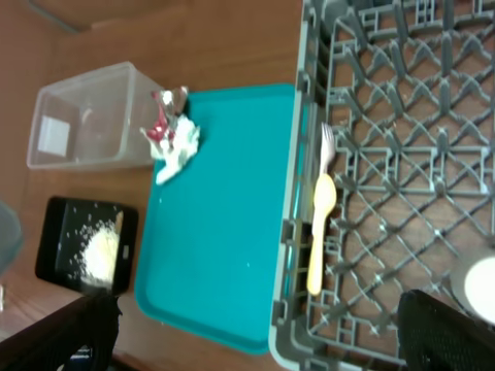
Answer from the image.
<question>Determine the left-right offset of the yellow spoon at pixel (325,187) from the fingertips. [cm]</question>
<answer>Right: 8.6cm.</answer>
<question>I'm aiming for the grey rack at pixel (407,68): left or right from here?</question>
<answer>Right.</answer>
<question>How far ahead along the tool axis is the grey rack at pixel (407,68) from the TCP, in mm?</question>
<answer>394mm.</answer>
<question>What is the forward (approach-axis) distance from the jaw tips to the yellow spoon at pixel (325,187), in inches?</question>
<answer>12.5in.</answer>
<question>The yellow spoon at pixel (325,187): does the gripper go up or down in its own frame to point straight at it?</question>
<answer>Down.</answer>
